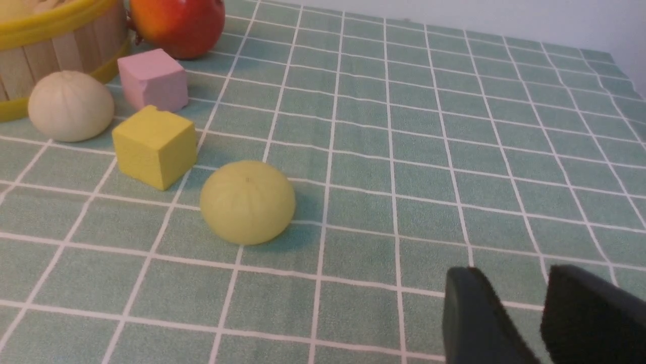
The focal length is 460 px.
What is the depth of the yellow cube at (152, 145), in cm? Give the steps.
Physical span ≈ 5.3 cm
Edges: (115, 128), (193, 164)
Apparent span = √((193 - 115)² + (164 - 128)²) = 86 px
Depth = focal length · physical span / apparent span = 460 · 5.3 / 86 = 28.3 cm
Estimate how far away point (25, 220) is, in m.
0.267
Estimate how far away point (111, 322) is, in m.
0.230
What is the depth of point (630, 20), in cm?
53.7
